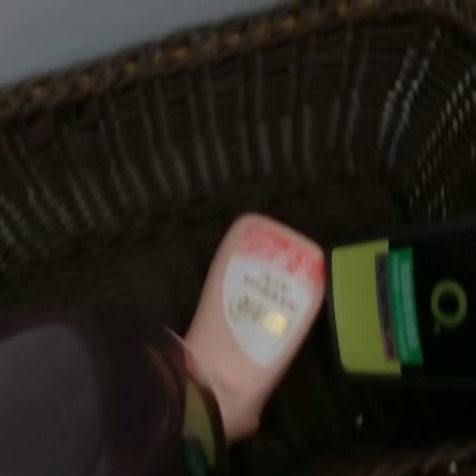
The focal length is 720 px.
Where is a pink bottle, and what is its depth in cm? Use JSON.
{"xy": [264, 286], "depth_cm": 31.9}
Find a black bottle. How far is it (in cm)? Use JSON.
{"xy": [465, 303], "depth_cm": 25.8}
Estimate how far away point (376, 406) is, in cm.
33.6
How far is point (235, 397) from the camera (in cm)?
30.3
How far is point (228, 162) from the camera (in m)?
0.38
